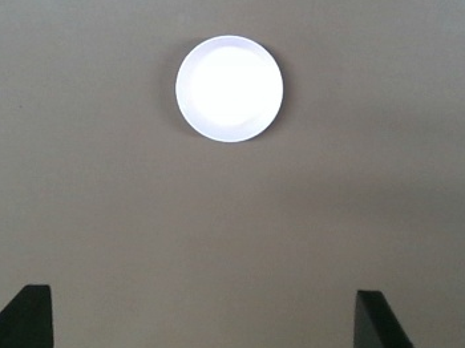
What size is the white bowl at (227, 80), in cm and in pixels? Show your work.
Actual span ~ 12.2 cm
Edge pixels: (176, 88), (282, 88)
Span in pixels = 282 - 176 = 106 px
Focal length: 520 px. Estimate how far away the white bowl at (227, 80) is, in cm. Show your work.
Distance = focal length * actual span / span in pixels = 520 * 12.2 / 106 = 59.8 cm
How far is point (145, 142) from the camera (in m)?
0.631
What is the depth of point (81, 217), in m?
0.648
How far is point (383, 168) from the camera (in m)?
0.630
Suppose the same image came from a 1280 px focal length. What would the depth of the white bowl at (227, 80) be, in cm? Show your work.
Distance = focal length * actual span / span in pixels = 1280 * 12.2 / 106 = 147.3 cm
